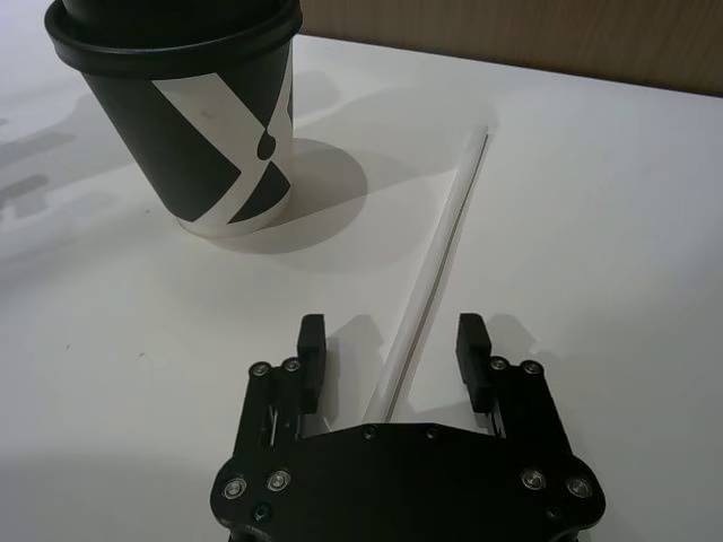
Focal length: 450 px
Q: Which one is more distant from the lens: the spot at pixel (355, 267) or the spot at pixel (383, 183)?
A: the spot at pixel (383, 183)
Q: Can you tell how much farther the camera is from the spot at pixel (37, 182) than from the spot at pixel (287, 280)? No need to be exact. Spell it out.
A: forty-seven millimetres
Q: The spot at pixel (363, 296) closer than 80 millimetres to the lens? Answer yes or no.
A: no
